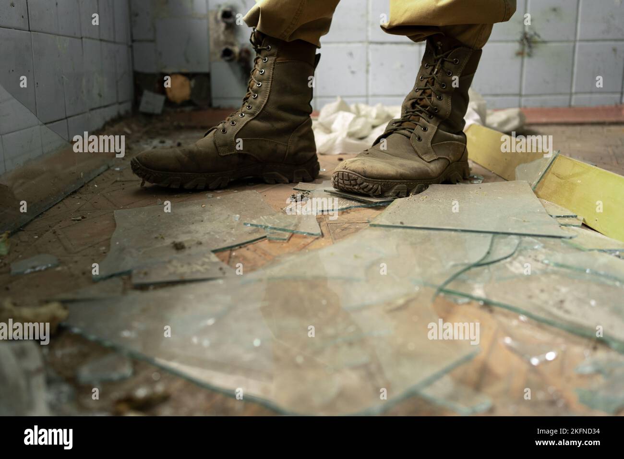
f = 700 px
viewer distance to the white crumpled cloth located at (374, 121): 169.6 cm
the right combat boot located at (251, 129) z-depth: 111.2 cm
